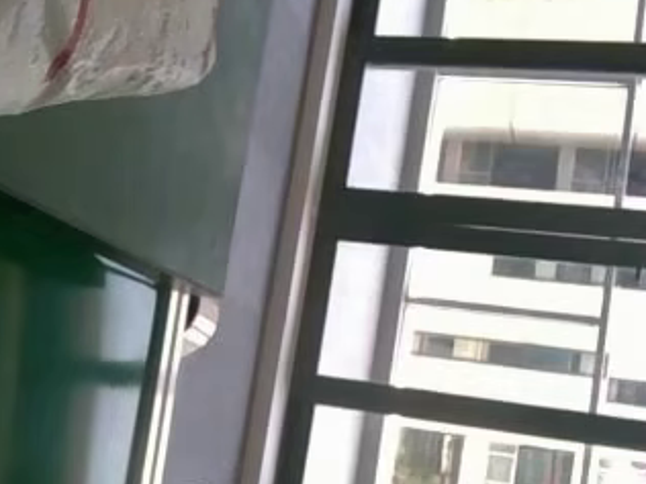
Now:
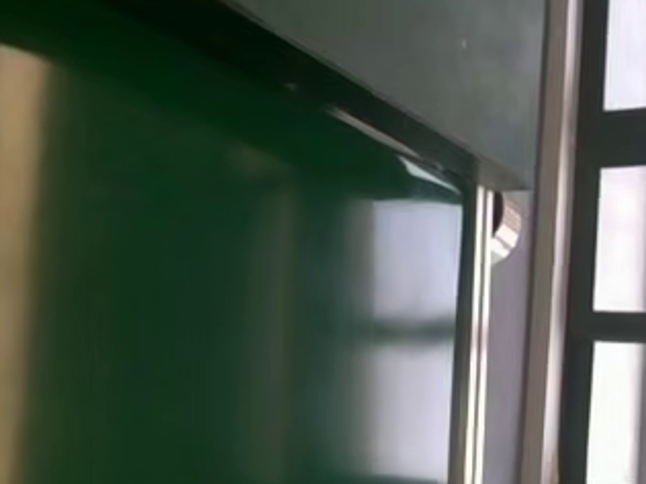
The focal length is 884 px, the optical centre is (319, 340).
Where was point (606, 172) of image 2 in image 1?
[342, 244]
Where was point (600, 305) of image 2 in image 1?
[324, 367]
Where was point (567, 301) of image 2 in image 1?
[294, 360]
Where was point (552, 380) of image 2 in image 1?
[272, 436]
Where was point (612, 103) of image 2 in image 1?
[355, 180]
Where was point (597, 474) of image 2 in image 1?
out of view
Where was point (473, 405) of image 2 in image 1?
out of view
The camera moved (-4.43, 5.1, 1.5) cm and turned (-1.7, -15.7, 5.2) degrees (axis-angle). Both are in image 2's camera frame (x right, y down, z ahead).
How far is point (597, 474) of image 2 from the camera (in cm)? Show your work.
In image 1: out of view, so can't triangulate
Estimated depth ≈ 253.5 cm
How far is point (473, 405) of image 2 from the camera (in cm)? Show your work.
In image 1: out of view, so can't triangulate
Estimated depth ≈ 66.6 cm
